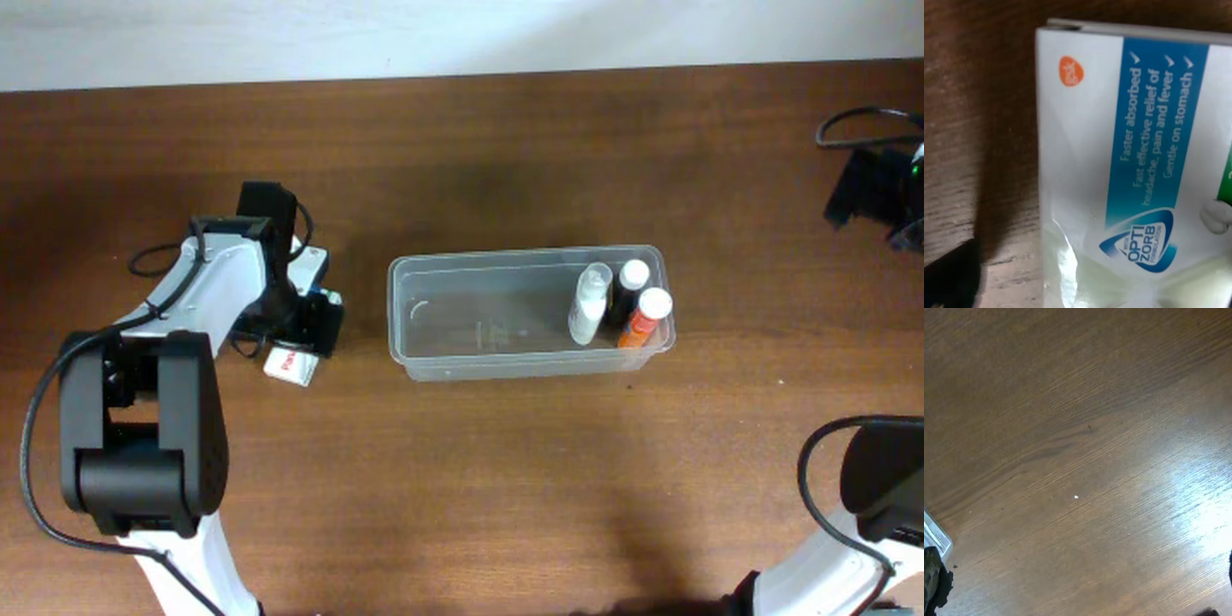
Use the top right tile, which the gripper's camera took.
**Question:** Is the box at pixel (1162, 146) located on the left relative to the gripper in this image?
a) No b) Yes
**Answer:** a

